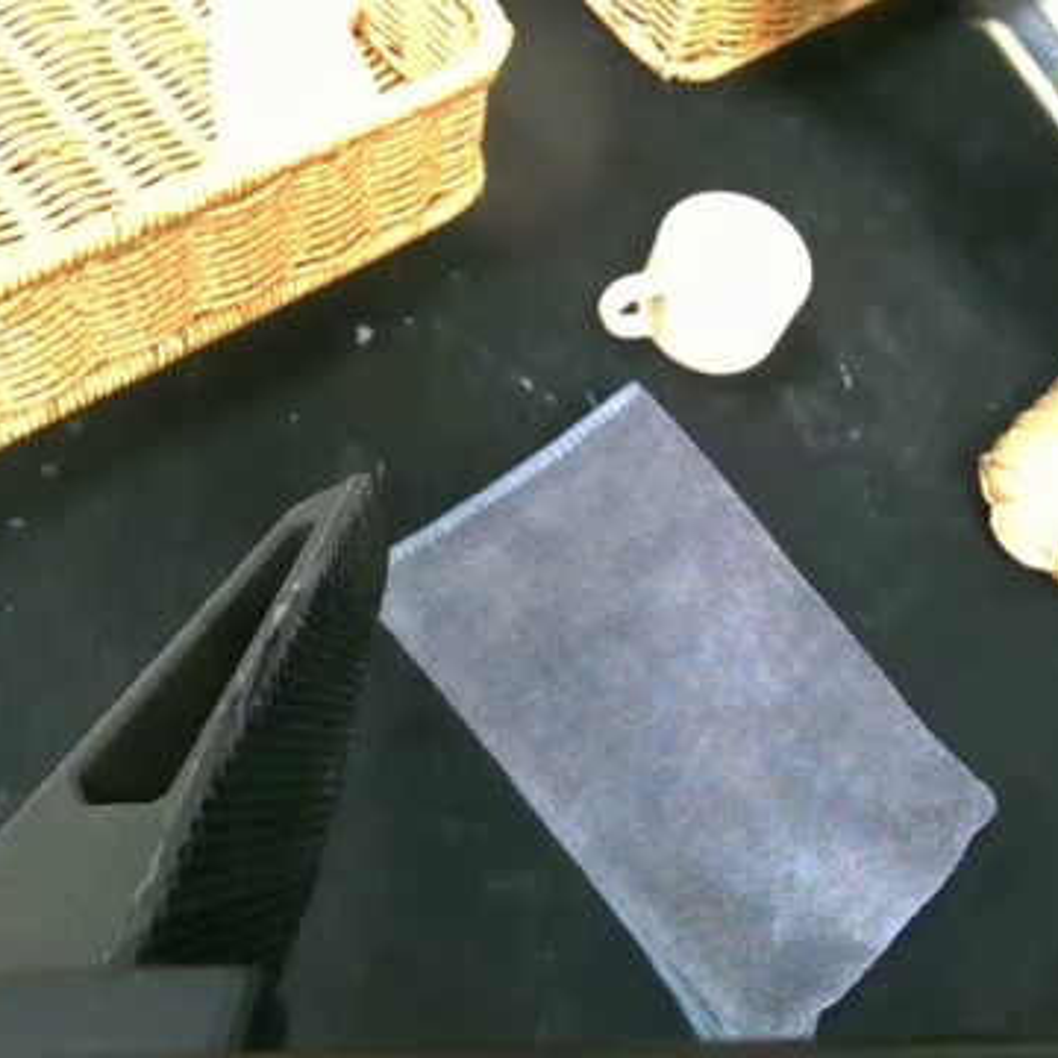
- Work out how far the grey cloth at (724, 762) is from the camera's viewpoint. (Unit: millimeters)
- 279mm.
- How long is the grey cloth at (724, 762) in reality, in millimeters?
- 178mm.
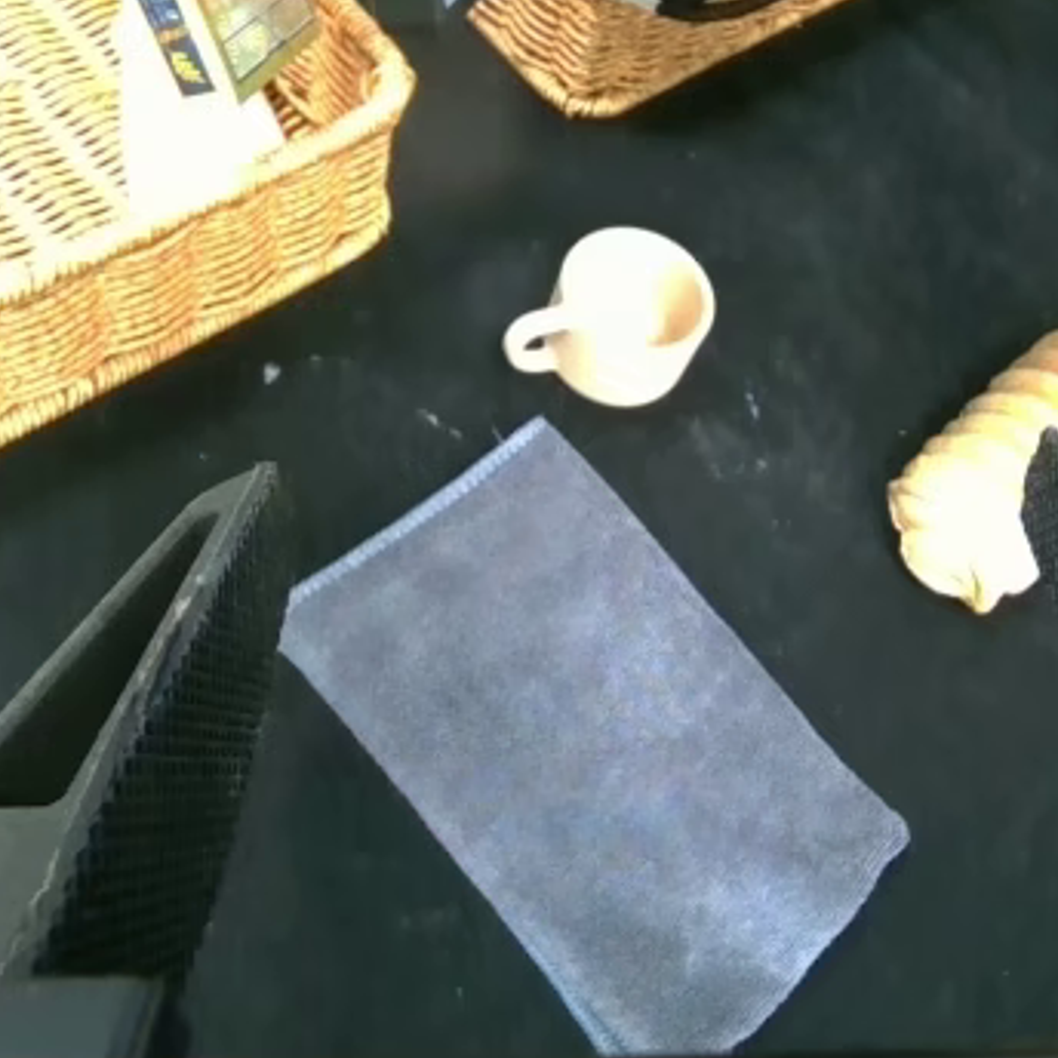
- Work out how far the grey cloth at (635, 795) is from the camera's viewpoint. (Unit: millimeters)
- 291mm.
